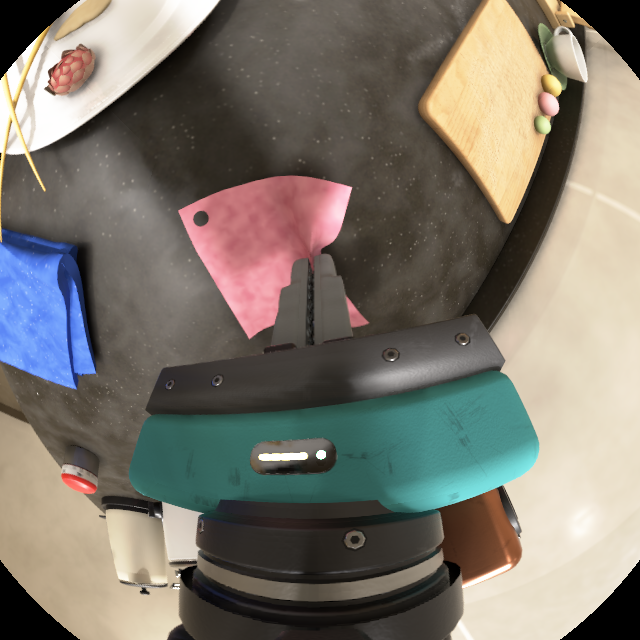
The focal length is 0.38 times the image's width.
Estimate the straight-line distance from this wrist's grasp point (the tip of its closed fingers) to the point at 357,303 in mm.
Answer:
87

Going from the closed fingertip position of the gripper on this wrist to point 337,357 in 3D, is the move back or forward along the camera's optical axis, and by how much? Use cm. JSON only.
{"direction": "back", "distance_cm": 8.6}

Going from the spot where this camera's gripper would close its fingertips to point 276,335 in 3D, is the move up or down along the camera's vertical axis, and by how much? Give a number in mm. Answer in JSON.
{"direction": "down", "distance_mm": 38}

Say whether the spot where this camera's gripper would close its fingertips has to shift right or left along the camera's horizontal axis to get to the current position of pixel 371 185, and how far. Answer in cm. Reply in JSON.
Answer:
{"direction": "right", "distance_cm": 4.3}

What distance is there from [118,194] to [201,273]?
8.5 cm

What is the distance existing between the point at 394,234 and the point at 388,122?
0.10 metres

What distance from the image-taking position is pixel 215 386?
0.07 m

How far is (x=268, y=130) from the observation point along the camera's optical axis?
0.384ft

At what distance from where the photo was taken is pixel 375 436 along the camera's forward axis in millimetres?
44

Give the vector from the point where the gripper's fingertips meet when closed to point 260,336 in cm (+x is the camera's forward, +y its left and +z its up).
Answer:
(5.7, 4.9, -4.6)

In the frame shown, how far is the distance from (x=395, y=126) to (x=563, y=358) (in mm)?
310

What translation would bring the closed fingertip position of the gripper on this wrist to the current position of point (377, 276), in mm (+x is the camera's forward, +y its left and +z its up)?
(66, -56, 9)

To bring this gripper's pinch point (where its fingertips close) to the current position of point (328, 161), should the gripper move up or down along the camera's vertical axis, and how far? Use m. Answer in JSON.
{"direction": "up", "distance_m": 0.078}

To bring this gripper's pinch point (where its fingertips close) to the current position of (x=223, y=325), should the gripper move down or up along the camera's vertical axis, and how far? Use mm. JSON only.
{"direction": "down", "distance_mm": 36}

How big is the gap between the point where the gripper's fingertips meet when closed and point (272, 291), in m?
0.05

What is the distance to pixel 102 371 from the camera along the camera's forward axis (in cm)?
16.0

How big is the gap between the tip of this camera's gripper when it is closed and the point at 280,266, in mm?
38

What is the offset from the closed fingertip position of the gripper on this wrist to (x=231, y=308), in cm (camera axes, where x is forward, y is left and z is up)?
(2.6, 6.4, -2.3)

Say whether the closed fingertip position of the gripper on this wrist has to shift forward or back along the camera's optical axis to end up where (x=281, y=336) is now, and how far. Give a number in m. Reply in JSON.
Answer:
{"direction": "back", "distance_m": 0.056}

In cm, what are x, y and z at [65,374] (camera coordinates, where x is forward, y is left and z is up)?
(11.9, 21.8, -4.7)
